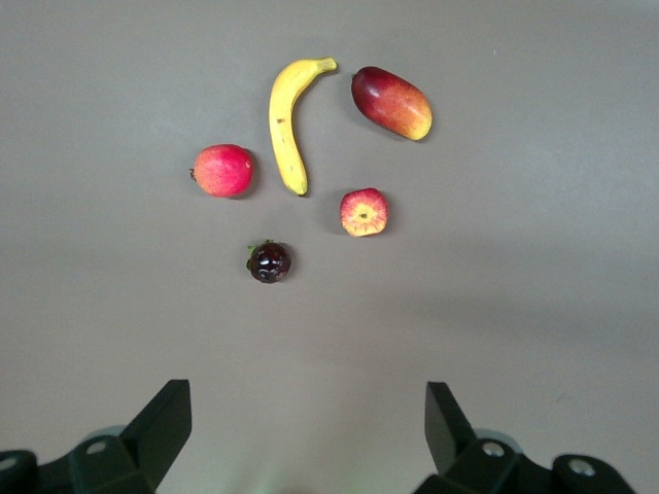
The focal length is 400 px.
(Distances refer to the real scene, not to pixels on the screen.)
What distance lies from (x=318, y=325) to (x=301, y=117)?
31.7cm

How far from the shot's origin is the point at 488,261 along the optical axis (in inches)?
23.41

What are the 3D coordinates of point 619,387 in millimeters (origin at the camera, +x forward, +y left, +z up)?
(613, -444, -211)

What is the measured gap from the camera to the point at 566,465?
9.7cm

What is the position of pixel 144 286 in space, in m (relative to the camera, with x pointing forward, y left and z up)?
(0.642, 0.304, -0.057)

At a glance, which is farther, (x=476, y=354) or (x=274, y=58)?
(x=476, y=354)

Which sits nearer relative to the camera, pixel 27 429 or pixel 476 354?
pixel 476 354

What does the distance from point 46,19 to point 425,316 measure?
2.329 ft

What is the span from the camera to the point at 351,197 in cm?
53.7

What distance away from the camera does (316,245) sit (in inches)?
24.02

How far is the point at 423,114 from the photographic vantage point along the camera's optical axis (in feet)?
1.714

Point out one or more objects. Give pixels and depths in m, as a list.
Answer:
- banana [285, 122]: 0.544 m

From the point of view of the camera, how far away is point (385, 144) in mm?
576

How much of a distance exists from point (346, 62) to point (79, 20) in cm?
39.1

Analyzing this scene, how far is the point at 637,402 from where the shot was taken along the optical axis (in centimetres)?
61.5

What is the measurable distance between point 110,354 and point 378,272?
47.0 centimetres

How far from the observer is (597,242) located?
0.577 m

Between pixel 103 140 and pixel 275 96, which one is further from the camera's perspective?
pixel 103 140
